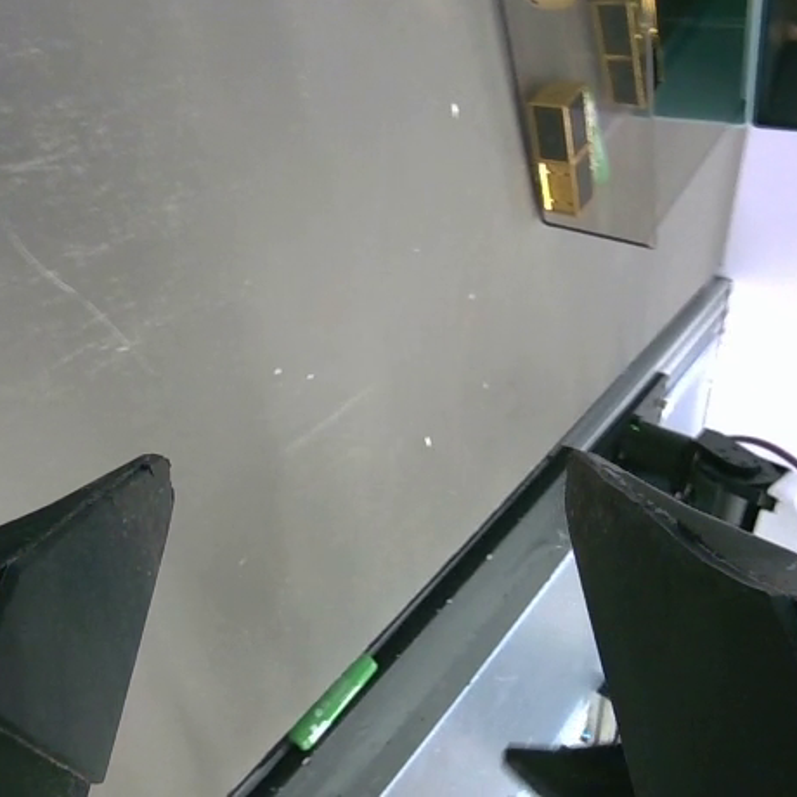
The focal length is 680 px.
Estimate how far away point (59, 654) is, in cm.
9.8
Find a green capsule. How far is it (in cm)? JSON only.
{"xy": [354, 680], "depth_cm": 43.6}
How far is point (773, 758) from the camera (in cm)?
7.2
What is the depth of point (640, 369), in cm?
66.8
